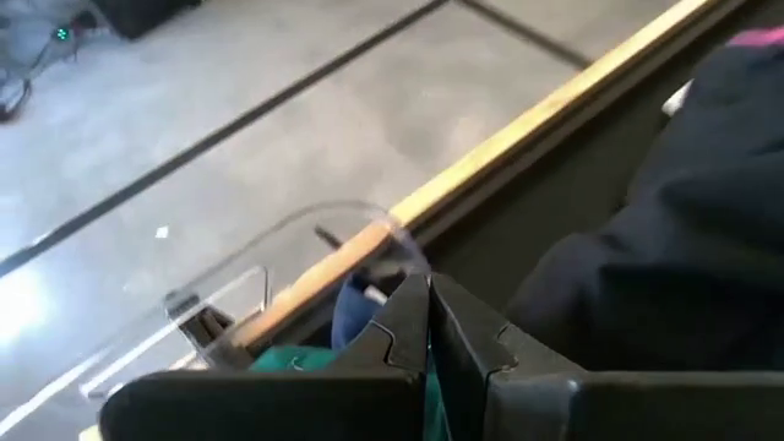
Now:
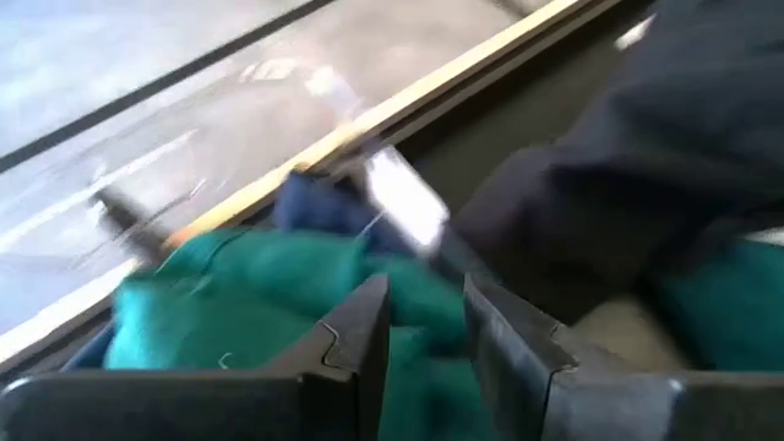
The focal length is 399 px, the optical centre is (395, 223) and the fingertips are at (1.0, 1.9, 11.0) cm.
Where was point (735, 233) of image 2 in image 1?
out of view
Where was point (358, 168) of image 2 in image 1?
[398, 267]
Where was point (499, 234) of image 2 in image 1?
[551, 325]
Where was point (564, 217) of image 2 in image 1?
[618, 309]
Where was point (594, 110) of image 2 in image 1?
[640, 203]
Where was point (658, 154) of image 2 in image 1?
[716, 250]
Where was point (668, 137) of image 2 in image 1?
[724, 231]
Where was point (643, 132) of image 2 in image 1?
[701, 226]
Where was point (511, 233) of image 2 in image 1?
[564, 324]
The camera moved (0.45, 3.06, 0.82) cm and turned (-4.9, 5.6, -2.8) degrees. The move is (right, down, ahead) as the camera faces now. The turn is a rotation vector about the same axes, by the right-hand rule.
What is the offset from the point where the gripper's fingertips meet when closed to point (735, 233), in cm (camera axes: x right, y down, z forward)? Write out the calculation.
In image 1: out of view, so can't triangulate
Depth: about 17.0 cm
Right of the camera: about 14.8 cm
Down from the camera: about 0.4 cm
Offset = (right, down, depth) - fingertips = (14.8, 0.4, 17.0) - (1.0, 1.9, 11.0) = (13.8, -1.5, 6.0) cm
Between the fingers? no
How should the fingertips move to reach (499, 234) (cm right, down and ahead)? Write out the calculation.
In image 1: (551, 325)
Lens distortion: small
With the camera's turn undone = (551, 325) rotated by (4.9, -5.6, 2.8) degrees = (501, 293)
Disparity in y = 293 - 234 = 59 px
Pixels from centre = 293 - 223 = 70 px
Depth = (focal length * move down - pixels from centre * move ahead) / disparity = (399 * 3.06 - 70 * 0.82) / 59 = (1220.94 - 57.4) / 59 = 1163.54 / 59 = 19.7 cm
Right of the camera = (x - centre x) * depth / focal length = (499 - 395) * 19.7 / 399 = 5.1 cm
Down from the camera = (y - centre y) * depth / focal length = (234 - 223) * 19.7 / 399 = 0.5 cm
Offset = (right, down, depth) - fingertips = (5.1, 0.5, 19.7) - (1.0, 1.9, 11.0) = (4.1, -1.4, 8.7) cm
Between the fingers? no
